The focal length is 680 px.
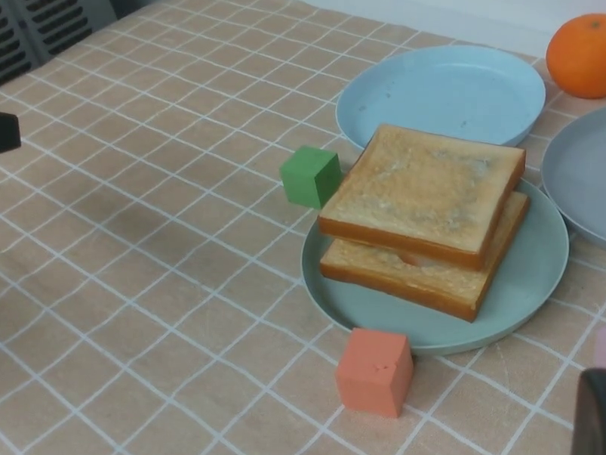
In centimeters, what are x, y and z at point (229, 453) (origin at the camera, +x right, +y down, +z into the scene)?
(-4.3, 13.3, 40.6)

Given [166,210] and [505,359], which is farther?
[166,210]

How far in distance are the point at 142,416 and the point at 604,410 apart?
1.287ft

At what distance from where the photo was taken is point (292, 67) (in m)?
0.752

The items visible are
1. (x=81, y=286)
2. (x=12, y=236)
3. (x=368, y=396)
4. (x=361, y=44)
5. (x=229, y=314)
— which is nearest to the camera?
(x=368, y=396)

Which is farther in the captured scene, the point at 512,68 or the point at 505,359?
the point at 512,68

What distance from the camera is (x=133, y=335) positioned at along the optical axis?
49.7 centimetres

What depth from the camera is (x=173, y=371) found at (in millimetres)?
464

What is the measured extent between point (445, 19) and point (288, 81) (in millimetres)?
188

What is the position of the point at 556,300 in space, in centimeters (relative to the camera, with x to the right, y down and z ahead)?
(16.6, 4.8, 43.4)

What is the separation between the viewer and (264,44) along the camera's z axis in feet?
2.638

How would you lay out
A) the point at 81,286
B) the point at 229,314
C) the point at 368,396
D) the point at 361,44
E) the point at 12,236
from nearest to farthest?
1. the point at 368,396
2. the point at 229,314
3. the point at 81,286
4. the point at 12,236
5. the point at 361,44

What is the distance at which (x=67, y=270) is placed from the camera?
0.568 metres

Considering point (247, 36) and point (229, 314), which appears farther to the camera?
point (247, 36)

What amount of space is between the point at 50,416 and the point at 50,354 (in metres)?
0.055

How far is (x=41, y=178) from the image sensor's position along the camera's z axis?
683 millimetres

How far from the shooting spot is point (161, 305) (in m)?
0.514

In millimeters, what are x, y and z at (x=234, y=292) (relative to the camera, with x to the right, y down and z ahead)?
(-50, 47, 507)

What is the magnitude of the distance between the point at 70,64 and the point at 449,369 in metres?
0.648

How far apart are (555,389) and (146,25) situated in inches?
28.45

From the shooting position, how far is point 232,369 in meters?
0.453

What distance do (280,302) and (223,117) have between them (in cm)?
27.5

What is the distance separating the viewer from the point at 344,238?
18.17 inches
